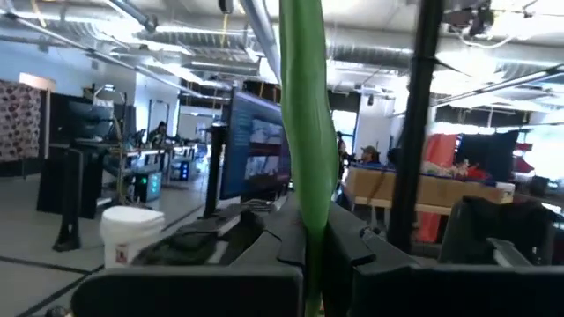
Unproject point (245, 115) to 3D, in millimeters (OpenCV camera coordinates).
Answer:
(-160, -189, 1171)

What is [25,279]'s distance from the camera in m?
2.342

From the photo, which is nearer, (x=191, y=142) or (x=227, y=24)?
(x=227, y=24)

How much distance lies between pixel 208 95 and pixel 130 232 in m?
3.653

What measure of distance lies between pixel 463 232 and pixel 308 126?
74.92 inches

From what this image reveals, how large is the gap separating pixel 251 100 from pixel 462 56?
4076 mm

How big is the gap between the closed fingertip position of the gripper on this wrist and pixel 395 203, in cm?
43.6

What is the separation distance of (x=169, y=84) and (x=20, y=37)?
247.7 centimetres

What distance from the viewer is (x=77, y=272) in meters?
2.525

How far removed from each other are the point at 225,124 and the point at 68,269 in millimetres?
2549

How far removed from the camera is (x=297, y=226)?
7.7cm

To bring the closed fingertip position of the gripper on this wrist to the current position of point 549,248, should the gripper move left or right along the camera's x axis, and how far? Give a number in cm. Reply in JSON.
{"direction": "right", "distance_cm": 129.2}

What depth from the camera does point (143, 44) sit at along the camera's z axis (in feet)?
17.212

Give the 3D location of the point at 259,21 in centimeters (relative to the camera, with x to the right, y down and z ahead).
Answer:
(-27.8, -156.2, 315.7)

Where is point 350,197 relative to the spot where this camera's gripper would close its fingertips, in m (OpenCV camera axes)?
(0.495, 0.256, 2.086)

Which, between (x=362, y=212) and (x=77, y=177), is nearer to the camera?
(x=362, y=212)

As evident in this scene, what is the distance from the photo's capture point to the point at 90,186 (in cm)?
361.2

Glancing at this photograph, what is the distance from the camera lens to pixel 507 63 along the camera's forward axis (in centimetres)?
392.1

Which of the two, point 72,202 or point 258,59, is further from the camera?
point 258,59

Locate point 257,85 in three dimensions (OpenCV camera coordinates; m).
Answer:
(-0.506, -1.441, 5.399)

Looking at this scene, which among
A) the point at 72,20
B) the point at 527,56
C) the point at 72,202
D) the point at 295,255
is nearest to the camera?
the point at 295,255

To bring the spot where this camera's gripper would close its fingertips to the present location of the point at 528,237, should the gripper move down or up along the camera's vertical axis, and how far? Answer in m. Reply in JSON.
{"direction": "down", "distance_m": 0.365}

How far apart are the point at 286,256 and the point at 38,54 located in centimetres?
674.7

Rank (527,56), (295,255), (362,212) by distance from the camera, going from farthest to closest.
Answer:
(527,56) > (362,212) > (295,255)

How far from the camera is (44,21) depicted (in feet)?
15.557

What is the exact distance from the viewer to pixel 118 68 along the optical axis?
529.0 cm

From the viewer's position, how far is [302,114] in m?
0.077
